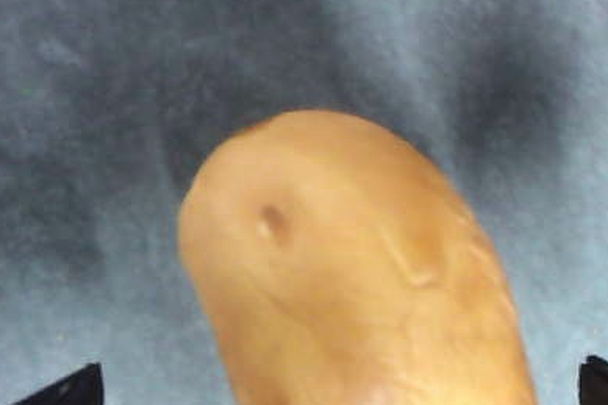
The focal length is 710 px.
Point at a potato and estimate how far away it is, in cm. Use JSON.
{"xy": [363, 335], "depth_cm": 11.5}
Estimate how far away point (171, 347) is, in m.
0.165
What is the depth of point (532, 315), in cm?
18.4
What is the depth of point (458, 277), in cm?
12.2
